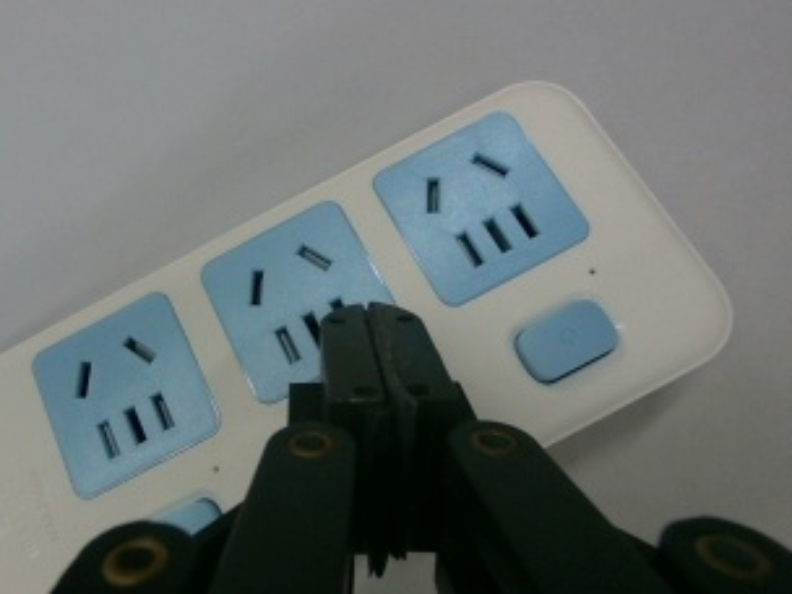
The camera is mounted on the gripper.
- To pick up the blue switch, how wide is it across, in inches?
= 0.5
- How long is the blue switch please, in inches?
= 0.8
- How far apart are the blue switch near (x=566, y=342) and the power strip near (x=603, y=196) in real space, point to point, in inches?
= 1.3
